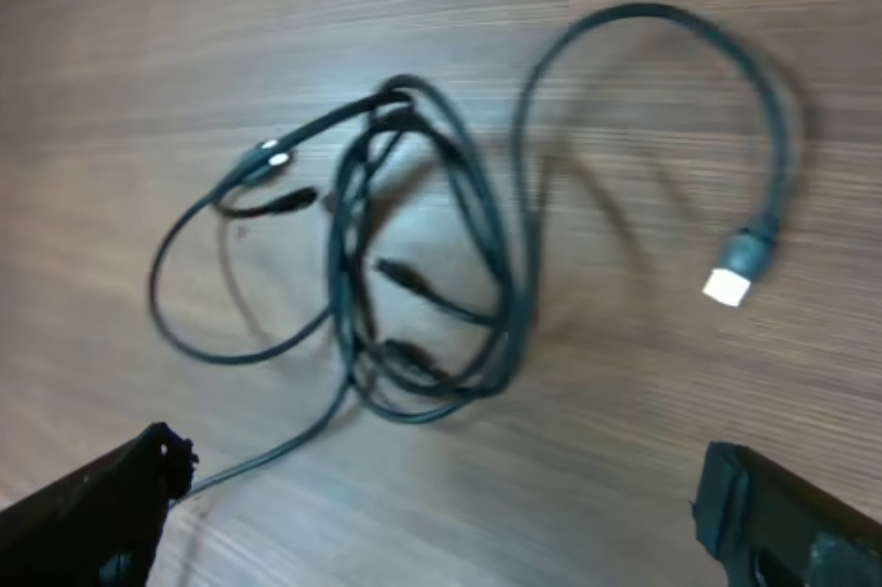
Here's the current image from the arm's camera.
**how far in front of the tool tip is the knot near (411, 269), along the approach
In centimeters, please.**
24.1

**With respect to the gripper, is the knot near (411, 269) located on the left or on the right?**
left

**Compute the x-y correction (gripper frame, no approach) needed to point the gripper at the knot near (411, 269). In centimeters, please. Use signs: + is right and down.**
[-1.9, 8.5]

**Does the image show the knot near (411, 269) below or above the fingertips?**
above

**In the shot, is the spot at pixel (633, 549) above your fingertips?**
no

